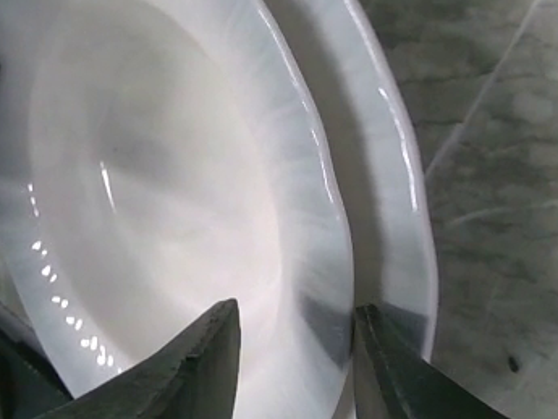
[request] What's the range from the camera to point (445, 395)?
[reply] 8.8 cm
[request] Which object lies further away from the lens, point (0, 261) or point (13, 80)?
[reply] point (0, 261)
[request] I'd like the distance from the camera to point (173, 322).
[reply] 23.6 cm
